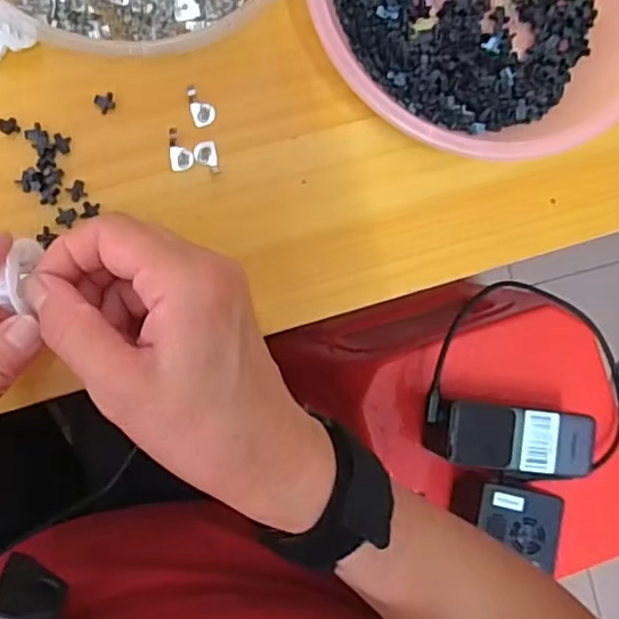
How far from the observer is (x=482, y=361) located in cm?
62.1

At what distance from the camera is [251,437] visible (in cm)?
22.5

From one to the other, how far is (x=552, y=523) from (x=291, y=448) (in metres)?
0.42

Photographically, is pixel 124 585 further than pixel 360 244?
No

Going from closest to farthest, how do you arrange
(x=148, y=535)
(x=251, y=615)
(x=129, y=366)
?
(x=129, y=366) < (x=251, y=615) < (x=148, y=535)

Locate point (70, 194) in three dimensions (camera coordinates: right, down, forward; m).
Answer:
(-0.120, -0.058, 0.299)

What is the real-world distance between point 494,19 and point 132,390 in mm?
281

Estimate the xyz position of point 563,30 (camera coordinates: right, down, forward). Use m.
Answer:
(0.134, -0.152, 0.364)

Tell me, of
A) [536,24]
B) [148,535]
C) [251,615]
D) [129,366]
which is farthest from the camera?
[536,24]

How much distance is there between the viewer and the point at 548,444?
58.0 cm

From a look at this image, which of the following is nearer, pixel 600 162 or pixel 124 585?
pixel 124 585

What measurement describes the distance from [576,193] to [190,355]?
0.26 meters

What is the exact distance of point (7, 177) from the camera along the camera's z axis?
0.954 feet

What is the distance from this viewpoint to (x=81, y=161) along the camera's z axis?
0.30 meters

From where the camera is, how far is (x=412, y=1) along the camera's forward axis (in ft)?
1.12

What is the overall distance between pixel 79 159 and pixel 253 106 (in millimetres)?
95

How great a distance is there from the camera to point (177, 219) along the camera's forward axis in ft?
1.04

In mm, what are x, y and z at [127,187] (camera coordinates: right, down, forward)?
(-94, -62, 309)

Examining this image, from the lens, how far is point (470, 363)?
61.8cm

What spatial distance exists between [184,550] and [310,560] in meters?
0.09

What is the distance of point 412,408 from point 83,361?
1.463 feet

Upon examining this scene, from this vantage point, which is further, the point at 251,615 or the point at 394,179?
the point at 394,179

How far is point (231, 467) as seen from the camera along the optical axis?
0.23 meters
